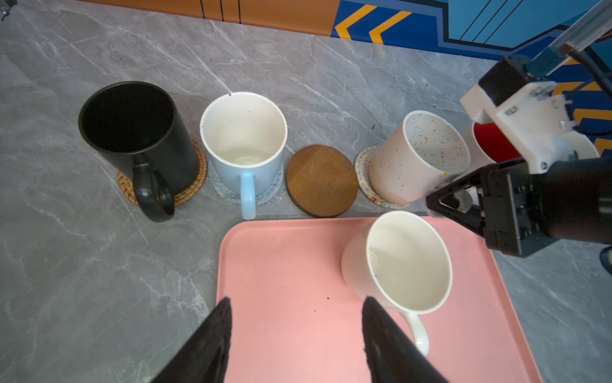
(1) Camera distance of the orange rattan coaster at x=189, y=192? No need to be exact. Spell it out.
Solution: two hundred eighty-one millimetres
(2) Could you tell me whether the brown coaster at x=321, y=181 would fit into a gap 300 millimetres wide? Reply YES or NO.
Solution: YES
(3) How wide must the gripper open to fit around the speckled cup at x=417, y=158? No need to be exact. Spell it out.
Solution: eighty-two millimetres
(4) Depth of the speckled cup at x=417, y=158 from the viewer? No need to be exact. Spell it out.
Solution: two hundred thirty-seven millimetres
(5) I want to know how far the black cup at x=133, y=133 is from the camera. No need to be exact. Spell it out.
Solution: two hundred fifty-one millimetres
